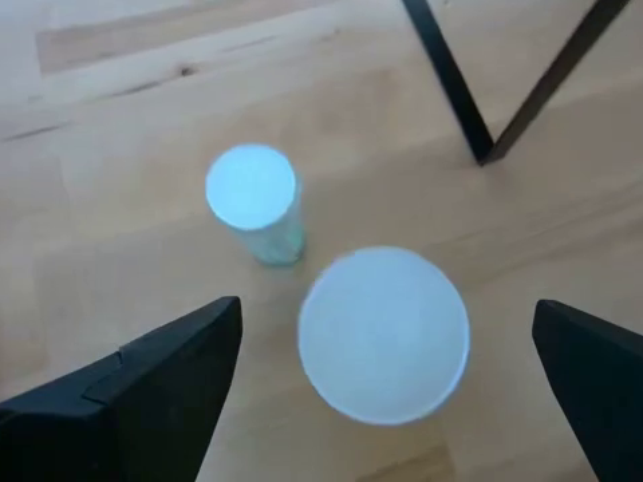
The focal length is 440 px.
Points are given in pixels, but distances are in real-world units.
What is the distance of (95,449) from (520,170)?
201mm

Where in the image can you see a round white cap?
(383,334)

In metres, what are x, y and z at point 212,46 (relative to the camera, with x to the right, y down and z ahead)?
(-0.056, -0.100, 0.228)

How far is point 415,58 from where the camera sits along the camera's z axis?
221 millimetres

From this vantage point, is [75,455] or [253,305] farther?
[253,305]

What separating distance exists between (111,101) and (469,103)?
177mm

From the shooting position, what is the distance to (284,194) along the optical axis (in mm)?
134

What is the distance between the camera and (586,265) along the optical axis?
0.188m

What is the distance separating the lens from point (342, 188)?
0.670 feet

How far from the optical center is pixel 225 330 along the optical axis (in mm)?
96

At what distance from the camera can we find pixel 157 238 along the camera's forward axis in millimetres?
202

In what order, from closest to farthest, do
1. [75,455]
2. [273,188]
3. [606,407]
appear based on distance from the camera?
[75,455] → [606,407] → [273,188]

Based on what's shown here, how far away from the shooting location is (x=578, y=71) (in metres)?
0.215

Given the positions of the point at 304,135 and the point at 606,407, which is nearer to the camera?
the point at 606,407

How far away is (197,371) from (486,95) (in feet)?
0.641

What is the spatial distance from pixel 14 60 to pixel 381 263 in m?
0.219

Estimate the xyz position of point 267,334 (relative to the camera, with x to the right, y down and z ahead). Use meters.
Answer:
(-0.023, 0.040, 0.188)

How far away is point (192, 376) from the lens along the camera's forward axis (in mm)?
81
